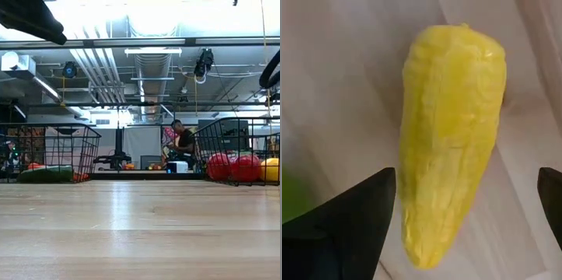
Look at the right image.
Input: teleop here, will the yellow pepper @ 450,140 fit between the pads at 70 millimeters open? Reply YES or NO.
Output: YES
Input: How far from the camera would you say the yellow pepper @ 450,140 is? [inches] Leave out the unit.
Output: 3.6
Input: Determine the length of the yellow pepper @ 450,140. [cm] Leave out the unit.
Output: 9.6
